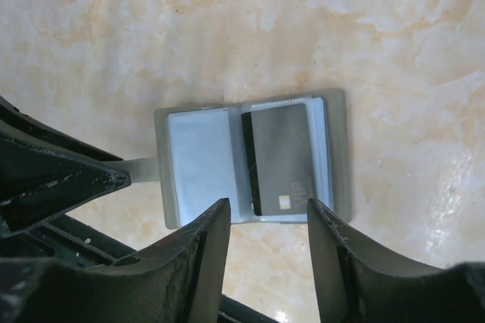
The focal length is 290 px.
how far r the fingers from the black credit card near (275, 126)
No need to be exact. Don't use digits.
Nine centimetres.
